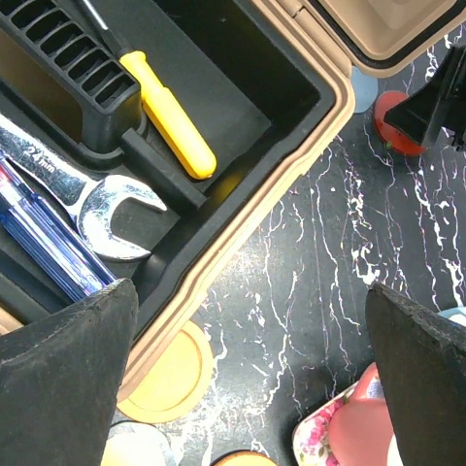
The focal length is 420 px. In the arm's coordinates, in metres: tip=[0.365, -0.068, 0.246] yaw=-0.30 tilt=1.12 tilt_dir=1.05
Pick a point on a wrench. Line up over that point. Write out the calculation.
Wrench: pixel (90, 196)
Spot straight below the gripper: (200, 295)
Gap right in the picture ≈ -0.051 m
Gap up in the picture ≈ 0.052 m
Picture right, in the arm's axes = (cos(yaw), sin(yaw)) = (cos(-0.30), sin(-0.30)) = (0.955, -0.296)
Picture up, in the arm's axes = (-sin(yaw), cos(yaw)) = (0.296, 0.955)
Move = gap right × picture right + gap up × picture up = -0.051 × (0.955, -0.296) + 0.052 × (0.296, 0.955) = (-0.033, 0.065) m
Target = tip + move = (0.365, -0.068) + (-0.033, 0.065) = (0.332, -0.003) m
Length of the move = √((-0.033)² + 0.065²) = 0.073 m
Lined up before the move (within 0.02 m)? 0.073 ≥ 0.02, so no
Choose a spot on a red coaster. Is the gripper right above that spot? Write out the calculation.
Red coaster: pixel (396, 140)
Spot straight below the gripper: (200, 295)
Gap right in the picture ≈ 0.286 m
Gap up in the picture ≈ 0.198 m
Picture right, in the arm's axes = (cos(yaw), sin(yaw)) = (cos(-0.30), sin(-0.30)) = (0.955, -0.296)
Picture up, in the arm's axes = (-sin(yaw), cos(yaw)) = (0.296, 0.955)
Move = gap right × picture right + gap up × picture up = 0.286 × (0.955, -0.296) + 0.198 × (0.296, 0.955) = (0.332, 0.104) m
Target = tip + move = (0.365, -0.068) + (0.332, 0.104) = (0.697, 0.036) m
Length of the move = √(0.332² + 0.104²) = 0.348 m
Lined up (within 0.02 m)? 0.348 ≥ 0.02, so no
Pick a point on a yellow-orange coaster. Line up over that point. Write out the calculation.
Yellow-orange coaster: pixel (171, 390)
Spot straight below the gripper: (200, 295)
Gap right in the picture ≈ 0.028 m, ignoring height (the point only appears left of the landing spot because of the viewpoint)
Gap up in the picture ≈ -0.070 m
Picture right, in the arm's axes = (cos(yaw), sin(yaw)) = (cos(-0.30), sin(-0.30)) = (0.955, -0.296)
Picture up, in the arm's axes = (-sin(yaw), cos(yaw)) = (0.296, 0.955)
Move = gap right × picture right + gap up × picture up = 0.028 × (0.955, -0.296) + (-0.070) × (0.296, 0.955) = (0.006, -0.075) m
Target = tip + move = (0.365, -0.068) + (0.006, -0.075) = (0.371, -0.143) m
Length of the move = √(0.006² + (-0.075)²) = 0.075 m
Lined up before the move (within 0.02 m)? 0.075 ≥ 0.02, so no
